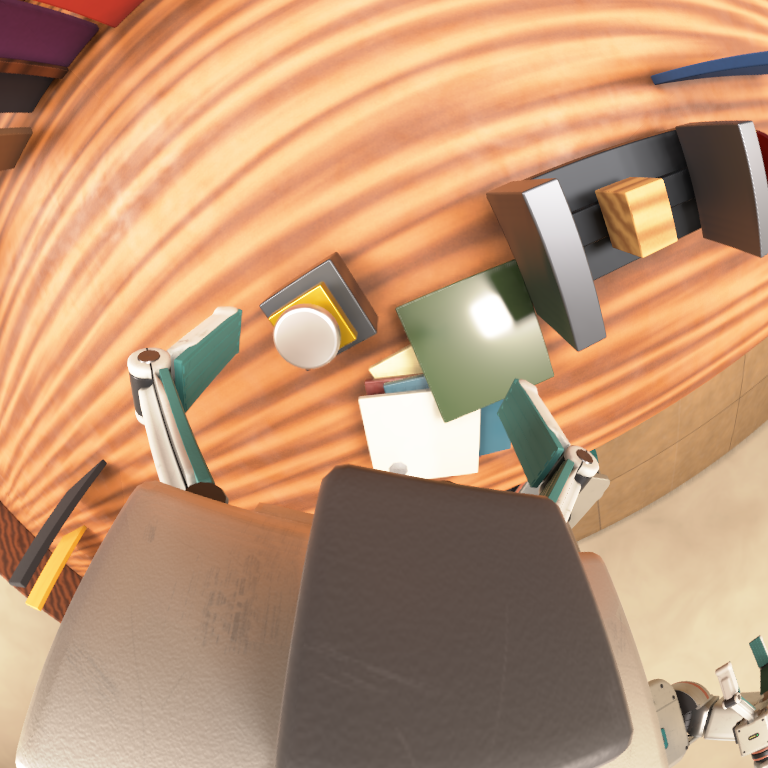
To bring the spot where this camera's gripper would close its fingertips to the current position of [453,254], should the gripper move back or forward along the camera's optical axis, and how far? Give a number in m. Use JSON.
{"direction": "forward", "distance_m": 0.137}

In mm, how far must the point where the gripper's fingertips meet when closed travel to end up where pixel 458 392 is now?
188

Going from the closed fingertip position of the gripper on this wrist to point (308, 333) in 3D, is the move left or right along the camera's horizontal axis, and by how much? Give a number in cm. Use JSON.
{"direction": "left", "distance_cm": 5.4}

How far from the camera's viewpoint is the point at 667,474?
64.36 inches

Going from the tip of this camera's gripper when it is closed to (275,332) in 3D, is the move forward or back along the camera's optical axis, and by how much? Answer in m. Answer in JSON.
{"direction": "forward", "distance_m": 0.082}

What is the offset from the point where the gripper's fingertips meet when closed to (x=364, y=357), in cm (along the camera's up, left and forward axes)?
(1.8, 1.8, 19.5)

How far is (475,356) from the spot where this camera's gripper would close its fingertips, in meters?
0.185

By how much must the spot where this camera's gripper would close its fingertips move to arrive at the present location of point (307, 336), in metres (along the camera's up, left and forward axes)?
(0.026, 0.055, 0.083)

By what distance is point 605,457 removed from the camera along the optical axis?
1527 mm

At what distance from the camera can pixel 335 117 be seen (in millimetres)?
243

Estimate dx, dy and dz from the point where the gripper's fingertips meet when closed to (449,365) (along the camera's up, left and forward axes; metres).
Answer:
(0.008, -0.068, 0.162)

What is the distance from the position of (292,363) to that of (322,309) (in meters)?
0.051

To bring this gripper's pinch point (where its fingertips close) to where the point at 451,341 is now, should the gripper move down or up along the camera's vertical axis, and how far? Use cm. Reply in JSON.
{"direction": "up", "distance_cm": 3.1}

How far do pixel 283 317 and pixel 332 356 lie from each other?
0.160ft

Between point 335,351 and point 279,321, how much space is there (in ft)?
0.162

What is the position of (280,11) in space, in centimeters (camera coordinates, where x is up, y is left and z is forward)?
(35.7, 9.9, 17.5)

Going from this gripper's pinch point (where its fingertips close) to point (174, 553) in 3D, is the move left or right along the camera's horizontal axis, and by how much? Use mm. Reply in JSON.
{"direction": "left", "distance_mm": 27}

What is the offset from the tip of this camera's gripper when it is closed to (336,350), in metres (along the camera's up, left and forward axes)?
(0.015, 0.034, 0.090)

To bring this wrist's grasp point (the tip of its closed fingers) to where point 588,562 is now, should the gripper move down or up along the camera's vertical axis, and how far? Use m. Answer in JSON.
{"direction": "down", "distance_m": 0.048}

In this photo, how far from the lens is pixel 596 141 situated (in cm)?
23.7
